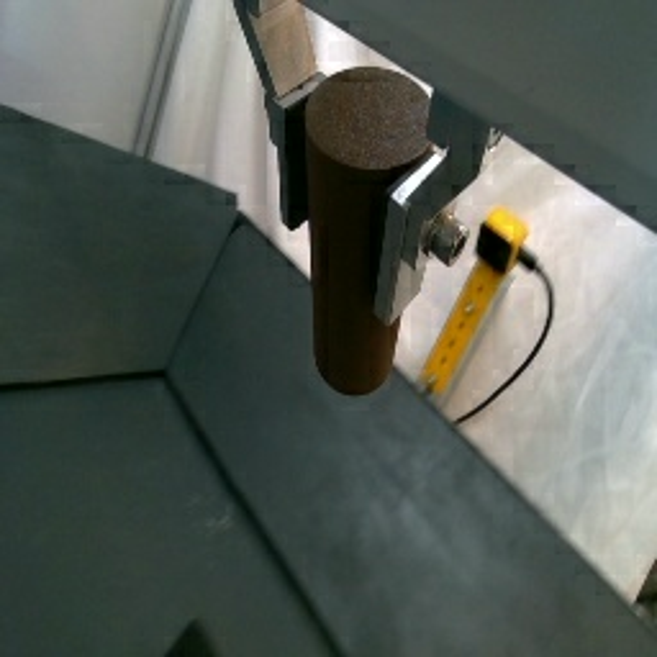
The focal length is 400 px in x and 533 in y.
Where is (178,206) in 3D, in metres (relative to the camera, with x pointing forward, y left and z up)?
(0.538, 0.191, 0.126)

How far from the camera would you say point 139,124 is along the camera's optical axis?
90.7 cm

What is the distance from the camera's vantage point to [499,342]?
50.7 cm

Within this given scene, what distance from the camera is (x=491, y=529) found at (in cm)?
38.4

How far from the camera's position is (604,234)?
0.45 metres

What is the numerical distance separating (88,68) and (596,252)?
0.94 m

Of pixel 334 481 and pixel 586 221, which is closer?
pixel 334 481

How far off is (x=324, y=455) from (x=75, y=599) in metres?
0.24

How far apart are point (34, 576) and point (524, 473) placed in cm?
46.1

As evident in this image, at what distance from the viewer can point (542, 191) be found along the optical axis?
50.2 centimetres

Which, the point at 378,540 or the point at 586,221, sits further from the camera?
the point at 586,221

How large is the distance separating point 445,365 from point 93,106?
0.83 meters

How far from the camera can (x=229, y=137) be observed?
2.551ft

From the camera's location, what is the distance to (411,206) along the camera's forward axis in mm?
103

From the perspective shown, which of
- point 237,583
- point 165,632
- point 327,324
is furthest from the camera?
point 237,583

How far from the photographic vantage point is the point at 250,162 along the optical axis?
0.75m

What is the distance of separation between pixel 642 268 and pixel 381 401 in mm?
293

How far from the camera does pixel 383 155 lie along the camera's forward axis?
0.367ft

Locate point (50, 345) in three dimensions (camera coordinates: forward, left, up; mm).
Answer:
(402, 273, -10)

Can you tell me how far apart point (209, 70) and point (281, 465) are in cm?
67.0

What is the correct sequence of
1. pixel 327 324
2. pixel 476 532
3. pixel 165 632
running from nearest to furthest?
pixel 327 324
pixel 165 632
pixel 476 532

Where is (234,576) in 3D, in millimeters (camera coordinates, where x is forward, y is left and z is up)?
(362, 78, -166)

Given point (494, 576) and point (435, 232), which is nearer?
point (435, 232)
